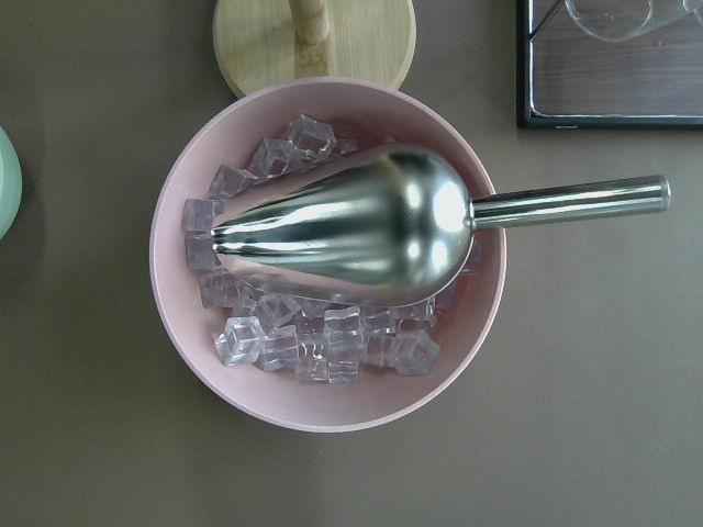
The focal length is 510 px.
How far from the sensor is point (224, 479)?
377 millimetres

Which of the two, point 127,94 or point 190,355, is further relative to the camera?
point 127,94

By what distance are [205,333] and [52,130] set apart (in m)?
0.210

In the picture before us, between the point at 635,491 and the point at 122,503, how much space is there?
38.2 cm

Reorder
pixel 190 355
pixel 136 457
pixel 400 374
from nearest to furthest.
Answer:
pixel 190 355
pixel 400 374
pixel 136 457

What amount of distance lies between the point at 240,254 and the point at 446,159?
0.132m

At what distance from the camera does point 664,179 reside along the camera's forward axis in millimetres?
249

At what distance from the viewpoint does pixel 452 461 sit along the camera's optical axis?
0.378 m

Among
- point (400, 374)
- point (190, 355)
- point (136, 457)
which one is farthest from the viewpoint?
point (136, 457)

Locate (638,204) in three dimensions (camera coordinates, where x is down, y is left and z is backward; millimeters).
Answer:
(-28, -141, -251)

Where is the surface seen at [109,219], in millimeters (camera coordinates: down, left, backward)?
(-32, 183, -381)

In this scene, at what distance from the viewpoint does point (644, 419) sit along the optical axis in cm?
37.8

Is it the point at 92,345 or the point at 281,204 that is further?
the point at 92,345

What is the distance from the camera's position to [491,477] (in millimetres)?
377

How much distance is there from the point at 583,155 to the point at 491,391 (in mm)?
191

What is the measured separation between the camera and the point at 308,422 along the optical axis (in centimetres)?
28.4

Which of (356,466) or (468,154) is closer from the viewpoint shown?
(468,154)

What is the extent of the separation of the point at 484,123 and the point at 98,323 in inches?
12.86

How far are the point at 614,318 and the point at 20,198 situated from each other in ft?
1.448

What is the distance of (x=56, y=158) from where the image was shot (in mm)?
382

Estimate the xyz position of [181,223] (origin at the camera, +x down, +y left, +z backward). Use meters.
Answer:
(-0.023, 0.103, -0.306)

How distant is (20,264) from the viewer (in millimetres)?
380

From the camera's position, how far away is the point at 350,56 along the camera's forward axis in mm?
372
